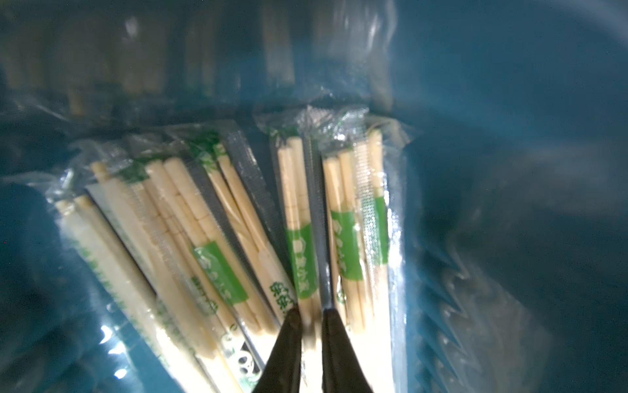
Estimate depth: the spot at (92, 242). Tell me briefly.
73 mm or so.
Checking: how far is the spot at (237, 122) from my camera right now? Tell me briefly.
About 70 mm from the camera.
From where this photo was taken, how far away is the spot at (278, 210)? Tell me briefly.
80 mm or so.
The spot at (195, 232) to the spot at (356, 312), how far? Tell me briefly.
That's roughly 69 mm.
The spot at (356, 312) is how far from the camera? Tell me briefly.
Roughly 90 mm from the viewpoint.
What depth does the camera see the spot at (268, 350) at? Tell me briefly.
Around 92 mm.
How far from the camera would you say the spot at (64, 214) is? Tell me briefly.
About 70 mm.
does the spot at (195, 232) exceed 50 mm in distance from the camera
yes
